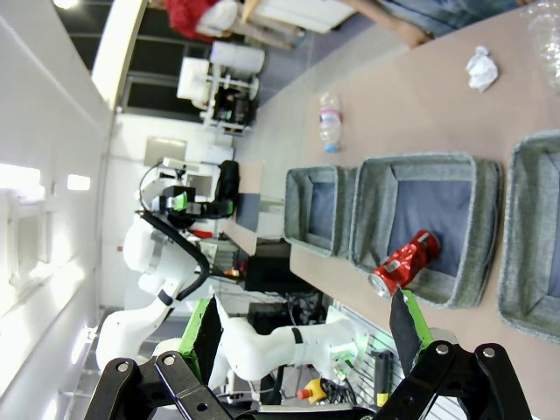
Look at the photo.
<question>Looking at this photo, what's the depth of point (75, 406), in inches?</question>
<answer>It's 101.1 in away.</answer>
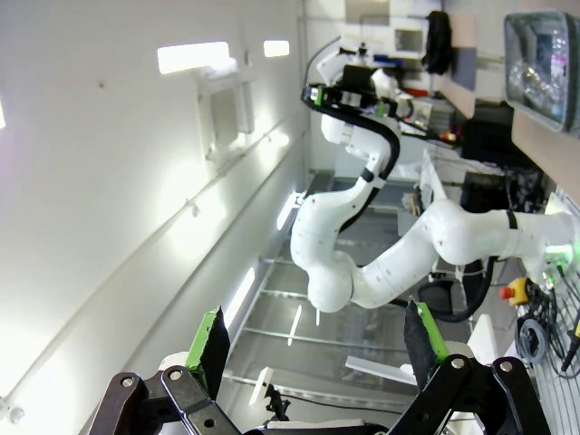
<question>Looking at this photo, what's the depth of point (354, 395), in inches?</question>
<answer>It's 115.4 in away.</answer>
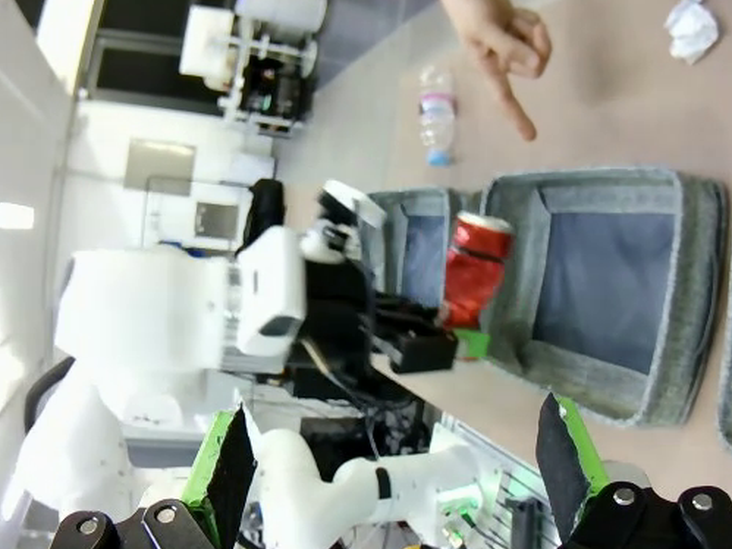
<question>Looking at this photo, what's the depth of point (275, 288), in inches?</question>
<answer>It's 14.0 in away.</answer>
